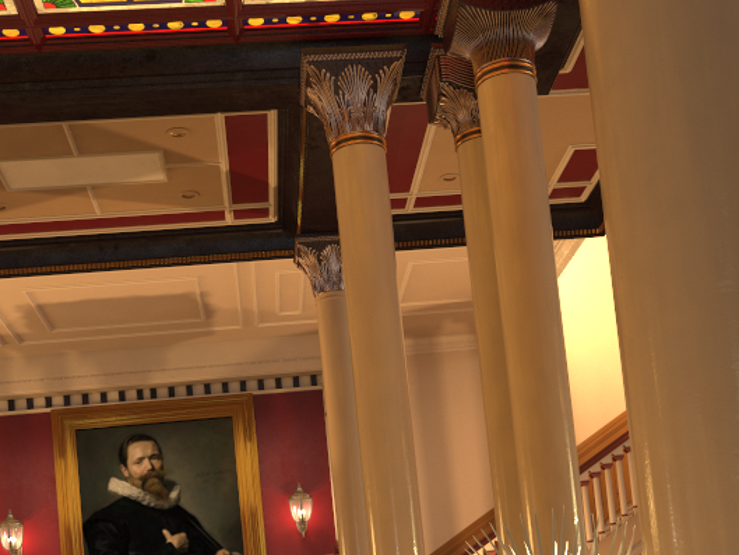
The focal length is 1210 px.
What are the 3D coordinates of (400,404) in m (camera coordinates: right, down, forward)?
(0.20, 0.79, 7.69)

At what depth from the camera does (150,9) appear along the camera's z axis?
816cm

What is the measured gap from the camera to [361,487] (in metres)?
10.7

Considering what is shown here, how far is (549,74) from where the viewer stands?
348 inches

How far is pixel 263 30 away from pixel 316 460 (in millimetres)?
8149

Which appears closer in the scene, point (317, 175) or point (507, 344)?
point (507, 344)

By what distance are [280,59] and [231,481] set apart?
8.03 metres

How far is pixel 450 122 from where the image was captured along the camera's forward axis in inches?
333

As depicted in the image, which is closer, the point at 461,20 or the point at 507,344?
the point at 507,344

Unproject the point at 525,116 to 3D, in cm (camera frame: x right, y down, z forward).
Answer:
(90, -91, 742)

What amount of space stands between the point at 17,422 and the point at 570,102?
8.75 m

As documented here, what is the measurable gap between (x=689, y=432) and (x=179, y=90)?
22.8ft

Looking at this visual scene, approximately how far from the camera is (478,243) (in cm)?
809

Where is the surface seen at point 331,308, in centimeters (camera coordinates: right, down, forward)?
(-34, 28, 1117)

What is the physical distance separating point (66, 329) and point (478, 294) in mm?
7757

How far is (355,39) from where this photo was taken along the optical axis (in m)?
8.63

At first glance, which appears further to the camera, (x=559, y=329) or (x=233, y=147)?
(x=233, y=147)

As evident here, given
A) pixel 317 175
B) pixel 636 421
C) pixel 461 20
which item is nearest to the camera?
pixel 636 421

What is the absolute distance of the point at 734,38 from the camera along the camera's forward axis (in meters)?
2.15

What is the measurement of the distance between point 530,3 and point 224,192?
13.7ft

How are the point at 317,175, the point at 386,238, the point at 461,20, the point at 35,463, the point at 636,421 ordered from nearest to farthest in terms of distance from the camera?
1. the point at 636,421
2. the point at 461,20
3. the point at 386,238
4. the point at 317,175
5. the point at 35,463

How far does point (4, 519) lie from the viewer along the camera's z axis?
15147 mm

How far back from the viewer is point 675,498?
197 centimetres
